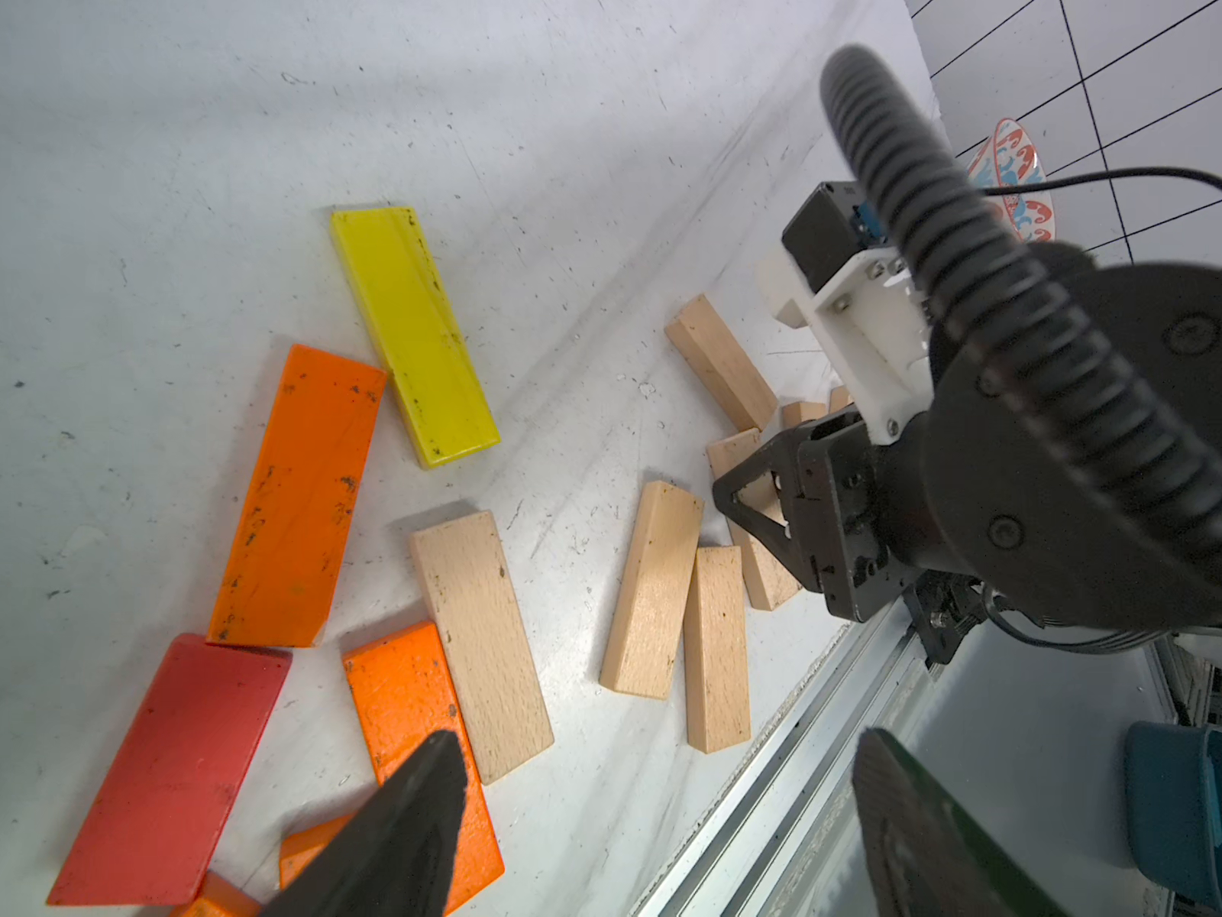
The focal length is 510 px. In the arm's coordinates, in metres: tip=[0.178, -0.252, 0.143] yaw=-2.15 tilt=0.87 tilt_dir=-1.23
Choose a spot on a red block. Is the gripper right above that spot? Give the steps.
Red block: at (166, 794)
Going straight down, the gripper lands at: (465, 660)
Offset right in the picture ≈ -0.076 m
Offset up in the picture ≈ -0.024 m
Picture right, in the arm's axes = (cos(yaw), sin(yaw)) = (cos(-2.15), sin(-2.15)) = (-0.547, -0.837)
Picture up, in the arm's axes = (-sin(yaw), cos(yaw)) = (0.837, -0.547)
Move = offset right * picture right + offset up * picture up = -0.076 * (-0.547, -0.837) + (-0.024) * (0.837, -0.547) = (0.021, 0.077) m
Goal = tip + move = (0.178, -0.252) + (0.021, 0.077) = (0.199, -0.175) m
Length of the move = sqrt(0.021^2 + 0.077^2) = 0.080 m
Lined up (within 0.02 m)? 0.080 >= 0.02, so no
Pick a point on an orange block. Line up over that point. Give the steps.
Orange block: at (279, 584)
Going straight down, the gripper lands at: (465, 660)
Offset right in the picture ≈ -0.057 m
Offset up in the picture ≈ 0.027 m
Picture right, in the arm's axes = (cos(yaw), sin(yaw)) = (cos(-2.15), sin(-2.15)) = (-0.547, -0.837)
Picture up, in the arm's axes = (-sin(yaw), cos(yaw)) = (0.837, -0.547)
Move = offset right * picture right + offset up * picture up = -0.057 * (-0.547, -0.837) + 0.027 * (0.837, -0.547) = (0.054, 0.033) m
Goal = tip + move = (0.178, -0.252) + (0.054, 0.033) = (0.232, -0.219) m
Length of the move = sqrt(0.054^2 + 0.033^2) = 0.063 m
Lined up before moving (within 0.02 m)? 0.063 >= 0.02, so no
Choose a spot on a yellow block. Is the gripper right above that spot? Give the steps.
Yellow block: at (380, 237)
Going straight down, the gripper lands at: (465, 660)
Offset right in the picture ≈ -0.039 m
Offset up in the picture ≈ 0.140 m
Picture right, in the arm's axes = (cos(yaw), sin(yaw)) = (cos(-2.15), sin(-2.15)) = (-0.547, -0.837)
Picture up, in the arm's axes = (-sin(yaw), cos(yaw)) = (0.837, -0.547)
Move = offset right * picture right + offset up * picture up = -0.039 * (-0.547, -0.837) + 0.140 * (0.837, -0.547) = (0.139, -0.044) m
Goal = tip + move = (0.178, -0.252) + (0.139, -0.044) = (0.317, -0.296) m
Length of the move = sqrt(0.139^2 + (-0.044)^2) = 0.146 m
Lined up (within 0.02 m)? 0.146 >= 0.02, so no
